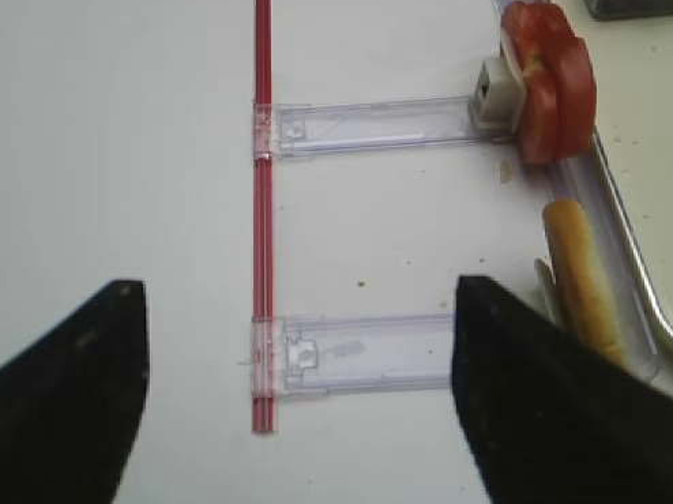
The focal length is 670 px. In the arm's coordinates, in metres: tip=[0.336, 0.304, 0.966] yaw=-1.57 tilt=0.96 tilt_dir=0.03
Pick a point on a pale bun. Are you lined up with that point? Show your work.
Pale bun: at (581, 275)
Going straight down, the gripper lands at: (316, 495)
Error right in the picture ≈ 0.104 m
Error up in the picture ≈ 0.063 m
Picture right, in the arm's axes = (cos(yaw), sin(yaw)) = (cos(-1.57), sin(-1.57)) = (0.001, -1.000)
Picture up, in the arm's axes = (-sin(yaw), cos(yaw)) = (1.000, 0.001)
Move = error right × picture right + error up × picture up = 0.104 × (0.001, -1.000) + 0.063 × (1.000, 0.001) = (0.063, -0.104) m
Target = tip + move = (0.336, 0.304) + (0.063, -0.104) = (0.399, 0.200) m
Length of the move = √(0.063² + (-0.104)²) = 0.122 m
Lined up (within 0.02 m)? 0.122 ≥ 0.02, so no
